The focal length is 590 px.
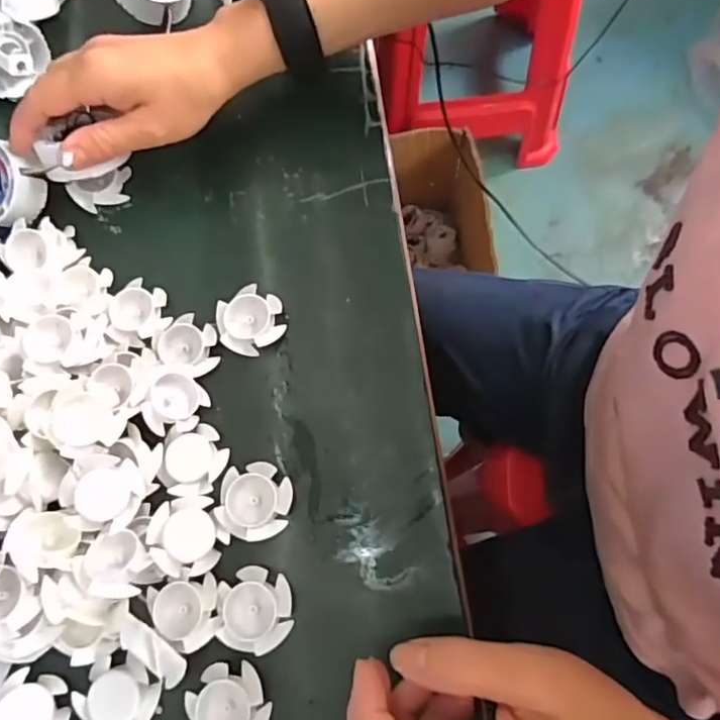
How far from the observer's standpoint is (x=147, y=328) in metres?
0.352

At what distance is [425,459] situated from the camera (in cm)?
33.0

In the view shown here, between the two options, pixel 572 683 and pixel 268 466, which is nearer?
pixel 572 683

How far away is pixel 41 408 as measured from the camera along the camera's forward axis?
31.3 centimetres

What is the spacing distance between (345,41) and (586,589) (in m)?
0.438

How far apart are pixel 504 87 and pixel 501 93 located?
1.1 centimetres

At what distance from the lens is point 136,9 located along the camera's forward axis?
1.338 feet

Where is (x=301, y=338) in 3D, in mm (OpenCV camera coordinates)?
(-36, -13, 356)

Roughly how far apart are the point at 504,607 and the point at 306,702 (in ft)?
0.721

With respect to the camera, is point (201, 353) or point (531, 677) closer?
point (531, 677)

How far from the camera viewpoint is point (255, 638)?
299 millimetres

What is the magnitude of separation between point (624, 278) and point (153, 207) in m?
0.960

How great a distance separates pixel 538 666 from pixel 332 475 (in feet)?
0.464

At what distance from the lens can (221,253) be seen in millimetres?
375

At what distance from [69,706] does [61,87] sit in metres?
0.333

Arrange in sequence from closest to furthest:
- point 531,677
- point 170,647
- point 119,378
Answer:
point 531,677 < point 170,647 < point 119,378

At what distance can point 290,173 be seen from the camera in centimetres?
38.7

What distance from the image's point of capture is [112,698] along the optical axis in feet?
0.982

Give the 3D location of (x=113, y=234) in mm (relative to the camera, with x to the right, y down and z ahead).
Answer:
(-164, -83, 386)

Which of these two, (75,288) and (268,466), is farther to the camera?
(75,288)

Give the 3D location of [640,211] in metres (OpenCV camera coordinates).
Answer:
(0.538, -0.286, 1.149)

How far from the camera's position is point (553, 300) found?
0.558m

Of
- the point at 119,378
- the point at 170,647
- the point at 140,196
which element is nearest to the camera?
the point at 170,647
